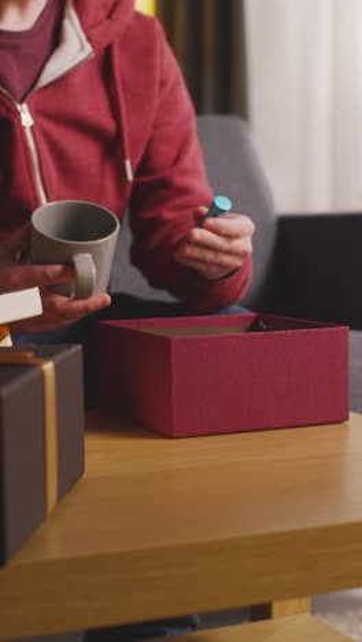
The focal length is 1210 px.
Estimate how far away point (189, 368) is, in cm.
107.8
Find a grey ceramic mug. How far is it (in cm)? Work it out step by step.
Position in the image: (76, 243)
Edge pixels: (51, 202), (103, 291)
Span in pixels = √((103 − 51)² + (291 − 202)²) = 103 px
True span ≈ 10.4 cm
Distance = focal length × true span / span in pixels = 1210 × 10.4 / 103 = 122.2 cm
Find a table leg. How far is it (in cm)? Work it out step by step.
Position in the image: (280, 609)
Edge pixels: (251, 613), (309, 604)
Span in pixels = √((309 − 251)² + (613 − 604)²) = 59 px
True span ≈ 5.8 cm
Distance = focal length × true span / span in pixels = 1210 × 5.8 / 59 = 118.9 cm
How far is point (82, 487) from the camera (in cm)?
96.1
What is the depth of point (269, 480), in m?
0.971
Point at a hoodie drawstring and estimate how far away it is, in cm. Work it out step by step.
Position in the image: (121, 113)
Edge pixels: (113, 44), (130, 181)
Span in pixels = √((130 − 113)² + (181 − 44)²) = 138 px
True span ≈ 17.9 cm
Distance = focal length × true span / span in pixels = 1210 × 17.9 / 138 = 156.9 cm
